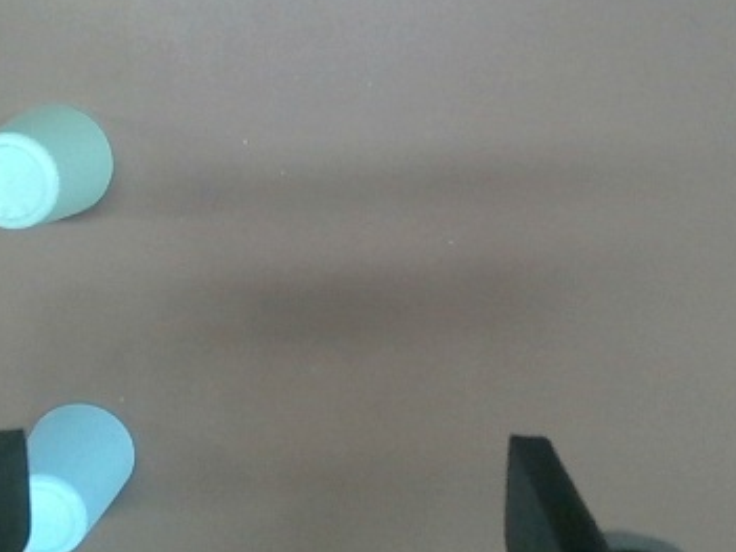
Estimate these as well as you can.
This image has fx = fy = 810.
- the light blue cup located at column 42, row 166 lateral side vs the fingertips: left
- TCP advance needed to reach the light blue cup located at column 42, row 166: 11.9 inches
